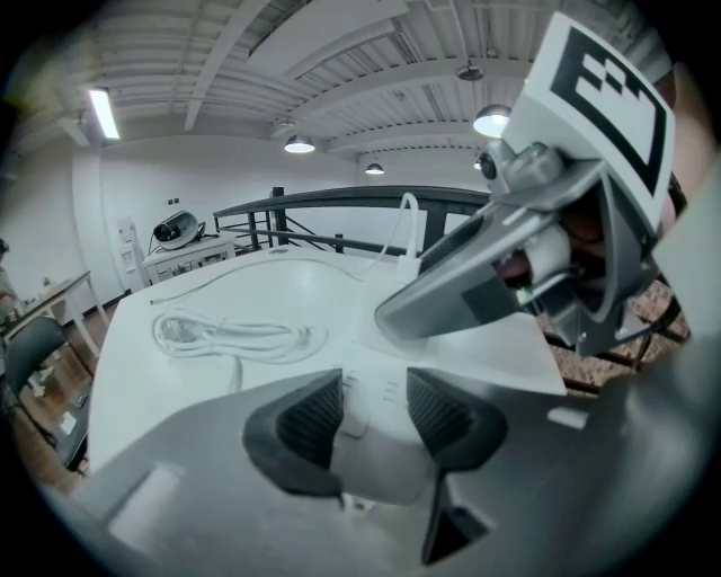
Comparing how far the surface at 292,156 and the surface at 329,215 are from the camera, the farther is the surface at 329,215.
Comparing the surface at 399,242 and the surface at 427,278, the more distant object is the surface at 399,242.
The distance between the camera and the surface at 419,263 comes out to 5 inches.
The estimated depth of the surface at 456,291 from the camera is 3 inches.
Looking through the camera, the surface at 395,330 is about 4 inches away.
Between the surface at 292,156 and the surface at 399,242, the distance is 136 inches.
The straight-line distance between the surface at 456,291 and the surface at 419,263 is 2 inches.
